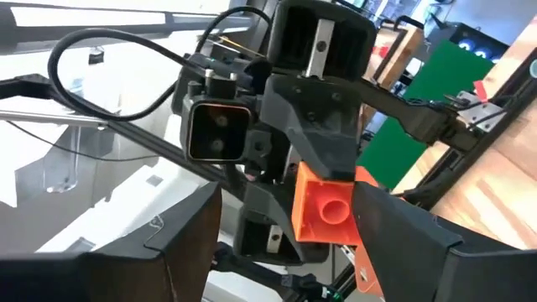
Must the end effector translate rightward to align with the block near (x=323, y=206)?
yes
